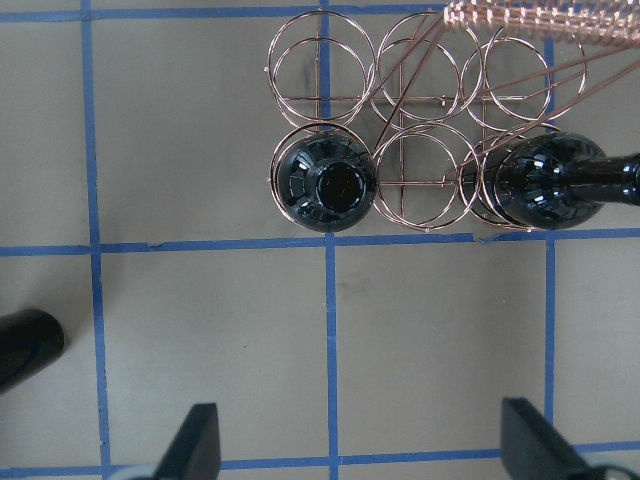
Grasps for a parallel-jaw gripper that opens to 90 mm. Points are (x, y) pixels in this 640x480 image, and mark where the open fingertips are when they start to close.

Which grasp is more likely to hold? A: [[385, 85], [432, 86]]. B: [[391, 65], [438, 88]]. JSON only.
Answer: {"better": "B", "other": "blocked"}

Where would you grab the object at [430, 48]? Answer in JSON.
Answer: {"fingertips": [[404, 67], [426, 81]]}

